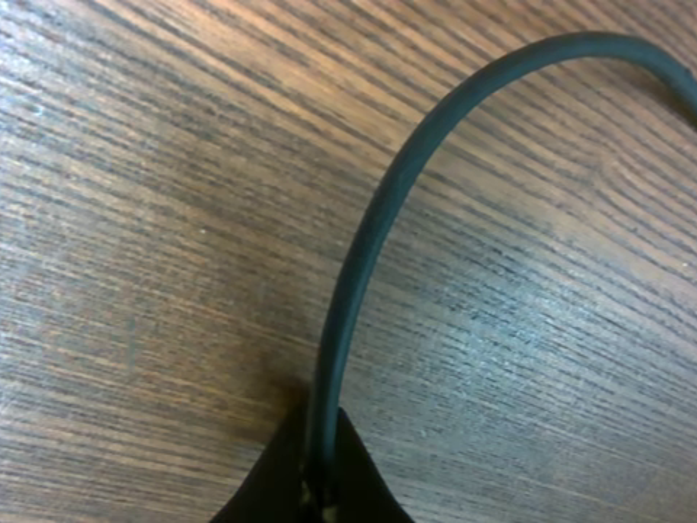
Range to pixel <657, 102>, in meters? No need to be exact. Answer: 0.10 m.
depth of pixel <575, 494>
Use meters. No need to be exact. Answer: 0.13 m.
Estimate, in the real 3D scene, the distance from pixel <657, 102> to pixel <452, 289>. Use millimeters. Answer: 59 mm.
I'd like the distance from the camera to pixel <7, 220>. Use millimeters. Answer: 72 mm.
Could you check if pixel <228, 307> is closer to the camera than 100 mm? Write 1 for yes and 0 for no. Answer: 1
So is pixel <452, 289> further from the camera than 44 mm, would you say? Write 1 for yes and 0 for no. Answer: 1
